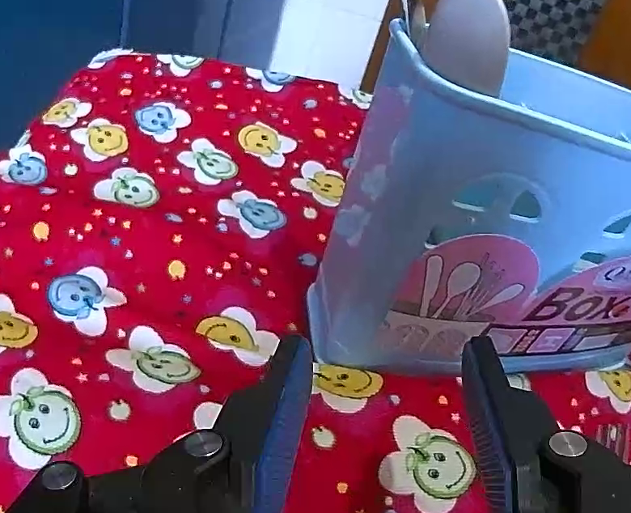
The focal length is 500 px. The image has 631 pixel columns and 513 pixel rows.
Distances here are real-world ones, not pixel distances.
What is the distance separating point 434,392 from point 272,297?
91 millimetres

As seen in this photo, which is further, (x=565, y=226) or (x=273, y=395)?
(x=565, y=226)

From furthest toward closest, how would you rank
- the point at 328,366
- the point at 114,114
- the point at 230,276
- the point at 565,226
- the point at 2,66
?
the point at 2,66 > the point at 114,114 > the point at 230,276 > the point at 328,366 > the point at 565,226

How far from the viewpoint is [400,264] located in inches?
6.68

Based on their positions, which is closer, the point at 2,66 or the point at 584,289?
the point at 584,289

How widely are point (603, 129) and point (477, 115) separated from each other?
0.117m

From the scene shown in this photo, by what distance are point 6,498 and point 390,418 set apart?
0.149 meters

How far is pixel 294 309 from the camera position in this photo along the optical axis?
0.243m

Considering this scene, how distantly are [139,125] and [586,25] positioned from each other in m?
1.271

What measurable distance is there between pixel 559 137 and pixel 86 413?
0.184m

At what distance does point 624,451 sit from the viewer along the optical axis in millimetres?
198

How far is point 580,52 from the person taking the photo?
115.4 cm

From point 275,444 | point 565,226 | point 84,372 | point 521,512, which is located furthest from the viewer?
point 84,372

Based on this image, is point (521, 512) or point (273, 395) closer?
point (521, 512)

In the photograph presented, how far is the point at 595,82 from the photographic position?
0.183 m

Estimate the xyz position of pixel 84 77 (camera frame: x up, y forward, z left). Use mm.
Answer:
(134, 345, 186)

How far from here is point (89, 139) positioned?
29.0 cm

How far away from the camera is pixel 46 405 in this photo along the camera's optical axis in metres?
0.161

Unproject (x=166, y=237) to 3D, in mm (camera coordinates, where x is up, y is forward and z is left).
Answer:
(9, 248, 77)

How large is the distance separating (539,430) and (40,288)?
0.219 meters

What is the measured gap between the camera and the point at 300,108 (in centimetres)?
36.7

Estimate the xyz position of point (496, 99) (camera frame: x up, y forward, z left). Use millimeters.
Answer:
(43, 125, -49)

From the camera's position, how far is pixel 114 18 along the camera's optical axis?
24.96 inches
